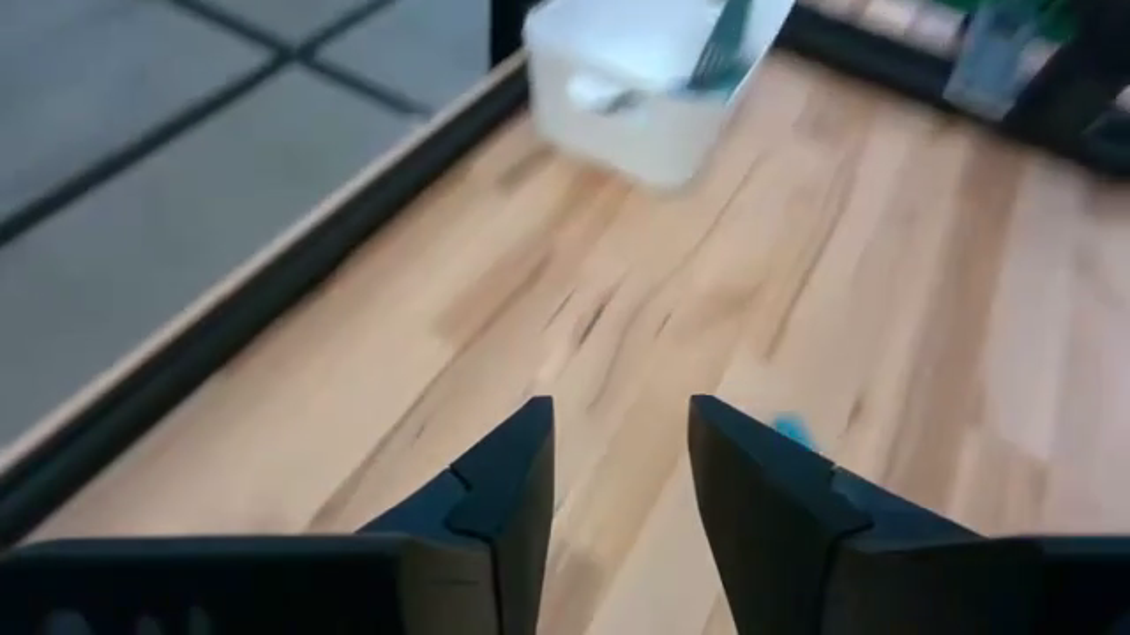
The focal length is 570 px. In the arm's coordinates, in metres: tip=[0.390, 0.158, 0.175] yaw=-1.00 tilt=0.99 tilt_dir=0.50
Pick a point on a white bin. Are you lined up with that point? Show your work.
White bin: pixel (602, 82)
Going straight down, the gripper lands at: (555, 606)
Offset right in the image ≈ 0.020 m
Offset up in the image ≈ 0.283 m
Image right, in the arm's axes = (cos(yaw), sin(yaw)) = (cos(-1.00), sin(-1.00)) = (0.540, -0.841)
Image up, in the arm's axes = (-sin(yaw), cos(yaw)) = (0.841, 0.540)
Move = offset right * image right + offset up * image up = 0.020 * (0.540, -0.841) + 0.283 * (0.841, 0.540) = (0.249, 0.136) m
New position = tip + move = (0.390, 0.158) + (0.249, 0.136) = (0.639, 0.294) m
Distance to move = sqrt(0.249^2 + 0.136^2) = 0.284 m
Lined up (within 0.02 m)? 0.284 >= 0.02, so no
